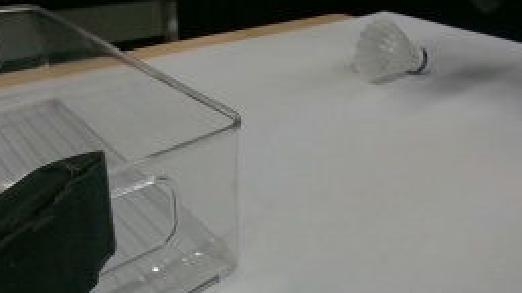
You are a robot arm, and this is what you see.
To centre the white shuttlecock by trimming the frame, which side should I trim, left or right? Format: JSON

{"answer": "left"}

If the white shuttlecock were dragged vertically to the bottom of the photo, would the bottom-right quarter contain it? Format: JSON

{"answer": "yes"}

